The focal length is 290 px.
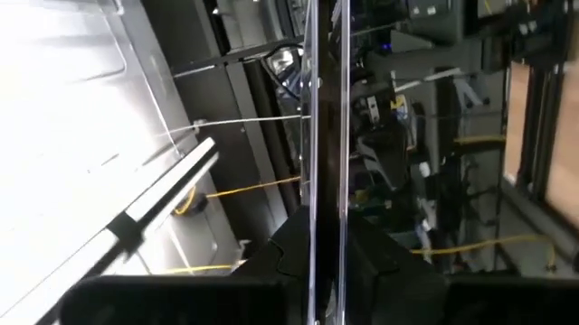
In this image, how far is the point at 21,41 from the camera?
2.012 meters

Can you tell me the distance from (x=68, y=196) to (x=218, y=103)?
191.7cm

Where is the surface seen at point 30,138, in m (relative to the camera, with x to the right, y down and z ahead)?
(-1.758, -0.183, 1.944)

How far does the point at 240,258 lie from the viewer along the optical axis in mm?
4347

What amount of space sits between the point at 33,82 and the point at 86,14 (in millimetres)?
880

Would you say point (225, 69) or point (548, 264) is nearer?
point (548, 264)

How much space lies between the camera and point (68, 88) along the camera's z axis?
2277 mm

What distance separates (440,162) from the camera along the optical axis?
3.496 feet

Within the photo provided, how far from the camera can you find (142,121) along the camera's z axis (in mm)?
2989

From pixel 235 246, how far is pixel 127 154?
216.4cm

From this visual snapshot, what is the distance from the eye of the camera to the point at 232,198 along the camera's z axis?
407.2 cm

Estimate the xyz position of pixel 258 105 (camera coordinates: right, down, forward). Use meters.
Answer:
(-0.413, -0.738, 3.565)

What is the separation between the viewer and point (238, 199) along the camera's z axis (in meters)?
4.063

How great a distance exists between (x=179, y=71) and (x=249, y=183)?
64.73 inches

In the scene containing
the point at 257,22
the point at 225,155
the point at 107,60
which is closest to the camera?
the point at 107,60

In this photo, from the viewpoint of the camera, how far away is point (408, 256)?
0.065 metres

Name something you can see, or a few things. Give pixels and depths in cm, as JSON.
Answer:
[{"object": "case", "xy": [326, 127], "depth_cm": 9.5}]

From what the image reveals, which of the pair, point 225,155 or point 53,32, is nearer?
point 53,32
